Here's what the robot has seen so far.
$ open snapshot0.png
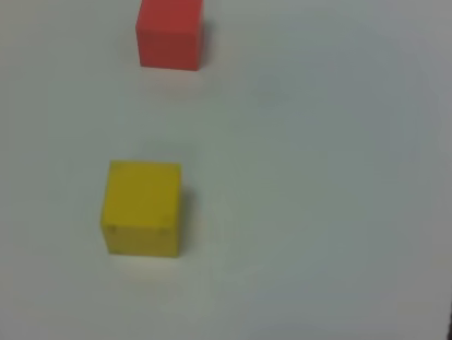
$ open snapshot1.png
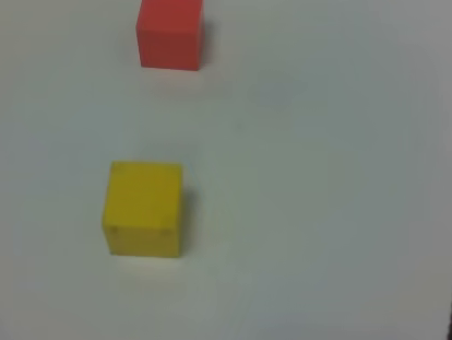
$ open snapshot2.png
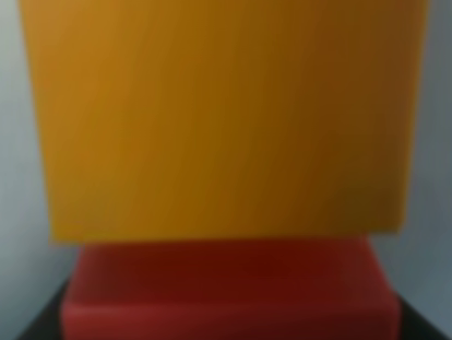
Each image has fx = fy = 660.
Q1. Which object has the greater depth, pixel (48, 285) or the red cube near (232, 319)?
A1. Pixel (48, 285)

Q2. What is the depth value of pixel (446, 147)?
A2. About 5.2 inches

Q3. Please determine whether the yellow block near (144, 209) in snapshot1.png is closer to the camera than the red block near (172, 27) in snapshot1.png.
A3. Yes

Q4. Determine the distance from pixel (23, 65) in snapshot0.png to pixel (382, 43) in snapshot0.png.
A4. About 10.2 inches

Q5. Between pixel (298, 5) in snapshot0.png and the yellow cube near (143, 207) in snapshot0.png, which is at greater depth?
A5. Pixel (298, 5) in snapshot0.png

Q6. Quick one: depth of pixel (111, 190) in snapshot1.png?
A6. About 14.4 inches

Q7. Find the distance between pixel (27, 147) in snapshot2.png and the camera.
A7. About 5.0 inches

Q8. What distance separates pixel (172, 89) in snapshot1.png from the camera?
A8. About 18.1 inches

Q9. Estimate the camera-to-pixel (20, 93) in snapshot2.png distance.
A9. About 4.9 inches

